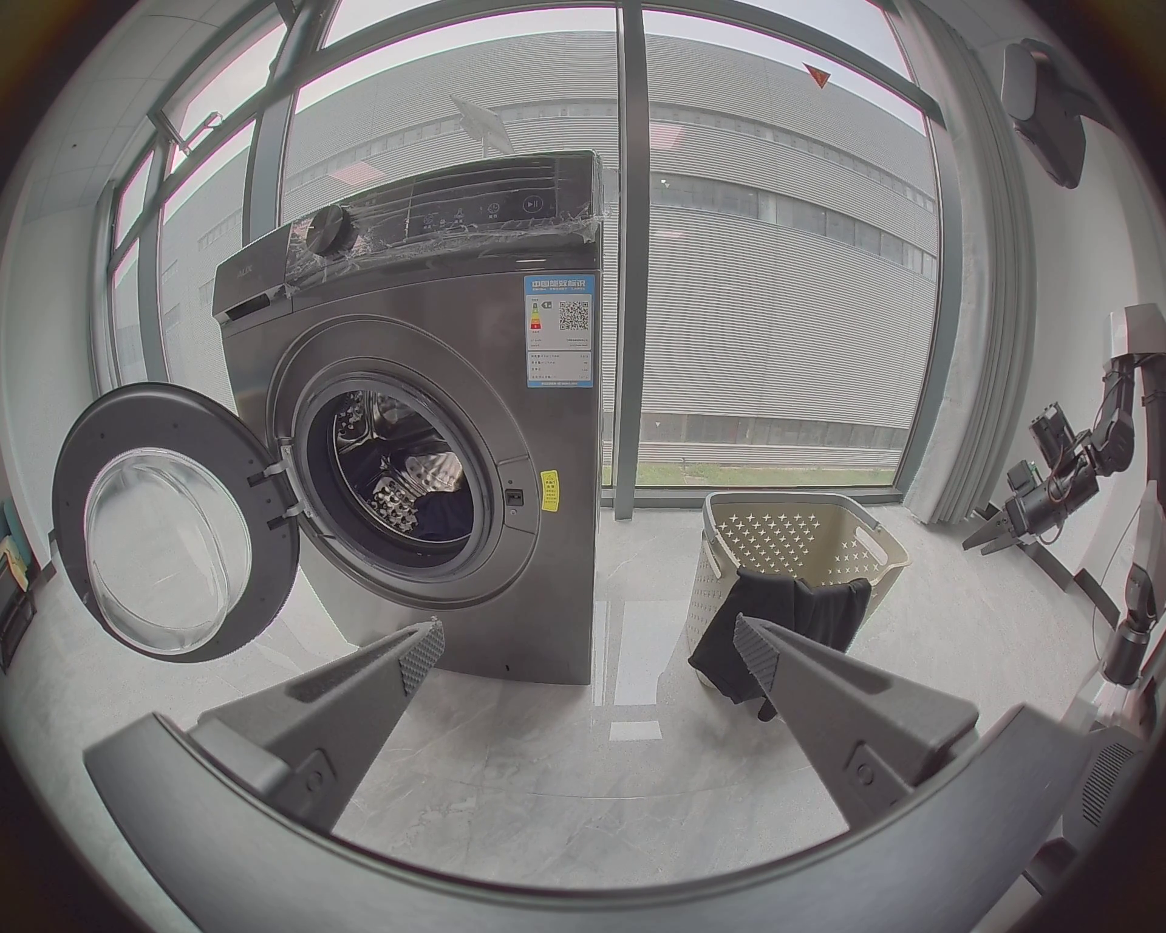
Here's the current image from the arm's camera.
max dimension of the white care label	4.3 inches
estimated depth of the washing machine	11.7 inches
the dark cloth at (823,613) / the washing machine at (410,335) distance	26.6 inches
